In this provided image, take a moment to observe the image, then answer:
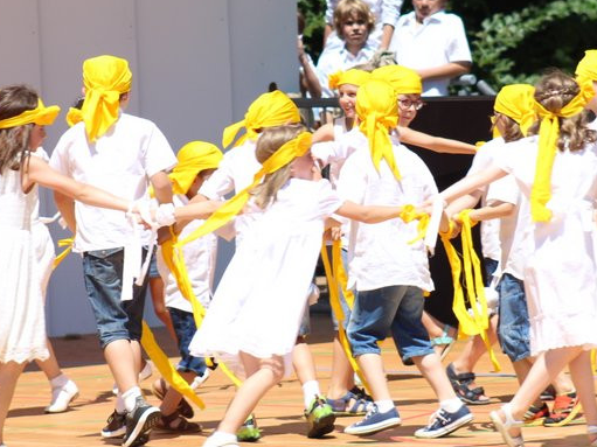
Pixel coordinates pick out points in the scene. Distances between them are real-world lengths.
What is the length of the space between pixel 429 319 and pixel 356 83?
12.4 feet

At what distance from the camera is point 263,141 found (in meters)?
16.8

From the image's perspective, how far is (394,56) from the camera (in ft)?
79.0

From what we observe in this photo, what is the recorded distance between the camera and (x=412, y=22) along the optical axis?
2628 cm

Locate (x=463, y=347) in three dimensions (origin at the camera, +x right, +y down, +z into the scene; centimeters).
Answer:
(106, 80, 2480)

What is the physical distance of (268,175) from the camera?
1688 cm

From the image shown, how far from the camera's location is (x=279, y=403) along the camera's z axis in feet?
69.7

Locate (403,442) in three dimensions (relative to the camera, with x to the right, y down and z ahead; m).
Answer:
(0.49, 1.03, 17.99)

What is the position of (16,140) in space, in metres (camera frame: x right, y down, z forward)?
(-1.22, -0.36, 16.73)

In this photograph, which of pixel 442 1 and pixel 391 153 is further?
pixel 442 1

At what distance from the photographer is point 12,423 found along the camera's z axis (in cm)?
2032

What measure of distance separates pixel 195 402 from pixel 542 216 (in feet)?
7.63

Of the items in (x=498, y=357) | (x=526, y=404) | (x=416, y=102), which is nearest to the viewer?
(x=526, y=404)

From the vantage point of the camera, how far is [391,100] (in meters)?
18.3

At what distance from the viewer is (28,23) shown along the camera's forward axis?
91.7 feet

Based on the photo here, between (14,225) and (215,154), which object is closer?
(14,225)

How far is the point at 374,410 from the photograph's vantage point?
18.6 meters

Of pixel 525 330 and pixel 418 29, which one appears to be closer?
pixel 525 330

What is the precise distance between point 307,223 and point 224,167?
1.85 m

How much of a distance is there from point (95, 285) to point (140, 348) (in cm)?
207

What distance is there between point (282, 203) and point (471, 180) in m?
1.25

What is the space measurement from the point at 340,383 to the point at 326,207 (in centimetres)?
322

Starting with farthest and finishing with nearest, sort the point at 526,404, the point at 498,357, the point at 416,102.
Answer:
the point at 498,357 > the point at 416,102 > the point at 526,404
